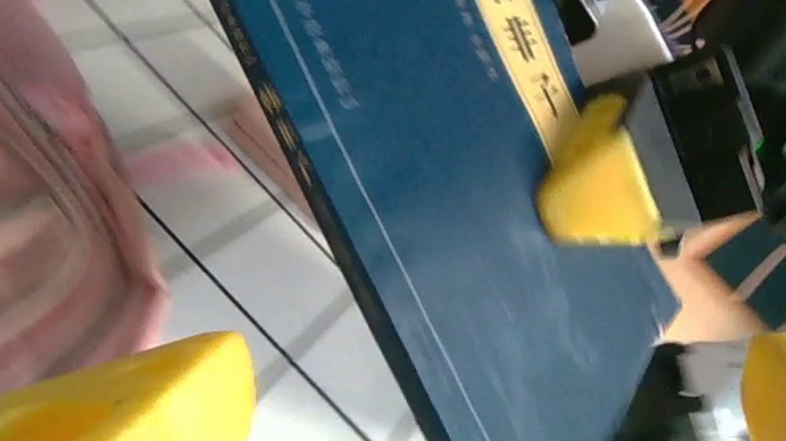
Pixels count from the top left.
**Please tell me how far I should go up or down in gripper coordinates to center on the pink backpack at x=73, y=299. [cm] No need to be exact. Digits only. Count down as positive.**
13

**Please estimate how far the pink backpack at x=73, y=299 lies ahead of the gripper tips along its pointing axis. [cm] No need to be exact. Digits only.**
17

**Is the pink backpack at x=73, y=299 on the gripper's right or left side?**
left

